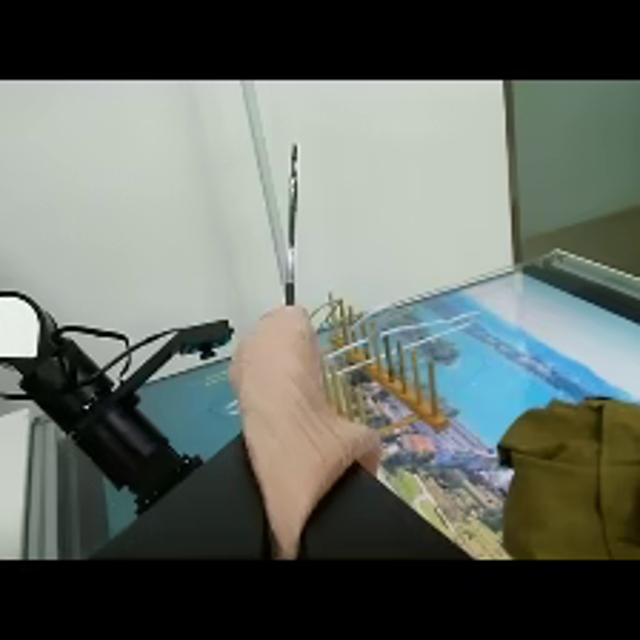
Find which of the spot at (81, 252) and the spot at (572, 358) lies farther from the camera. -> the spot at (81, 252)
Work out how far the spot at (218, 367) is from the camera's viewpoint. -> 1.22 m
Quick one: the spot at (147, 187) or the spot at (484, 418), which is farther out from the camera? -> the spot at (147, 187)
Say whether the spot at (461, 355) is located less than 2 m from the camera that shot this. (Y/N) -> Y
Please tell me the depth of the spot at (612, 347) as seen from the camera. -> 1.04 m
The spot at (147, 187) is how far from the spot at (484, 418)? -> 0.90 m
